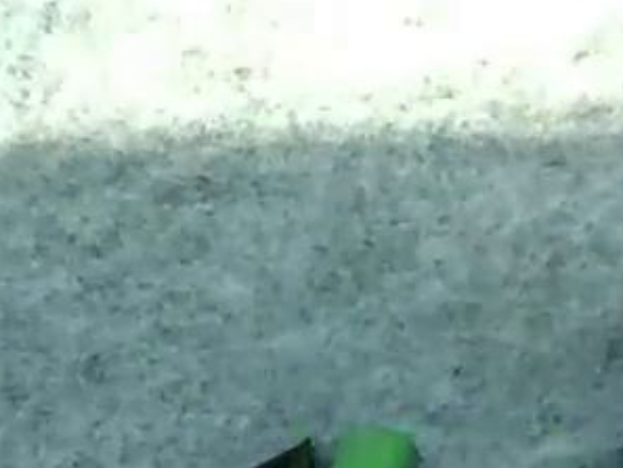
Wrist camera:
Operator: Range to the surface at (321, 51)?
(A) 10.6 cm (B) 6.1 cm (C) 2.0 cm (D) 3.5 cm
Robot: A
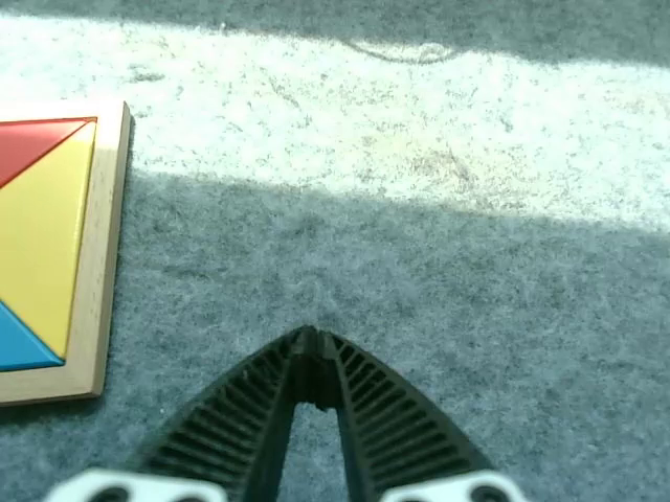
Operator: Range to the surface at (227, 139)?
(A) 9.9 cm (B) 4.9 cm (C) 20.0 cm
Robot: C
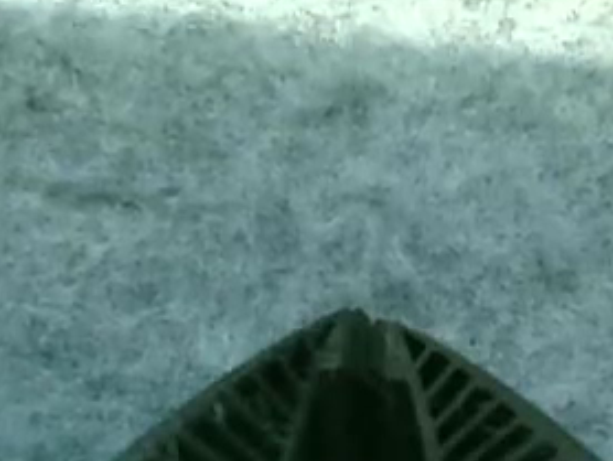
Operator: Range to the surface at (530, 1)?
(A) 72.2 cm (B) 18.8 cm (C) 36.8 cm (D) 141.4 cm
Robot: B
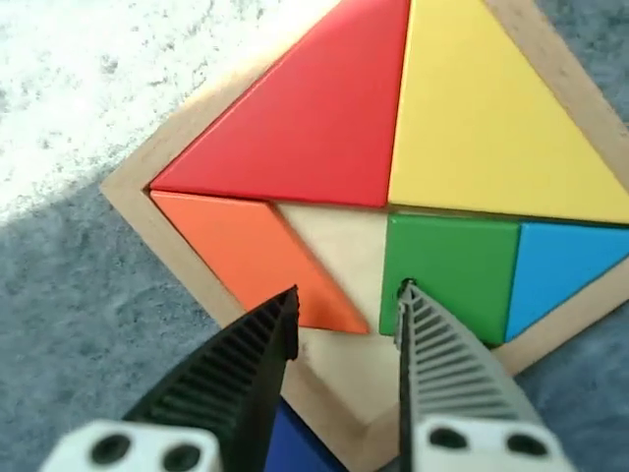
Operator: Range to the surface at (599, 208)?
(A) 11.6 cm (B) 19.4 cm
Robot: A
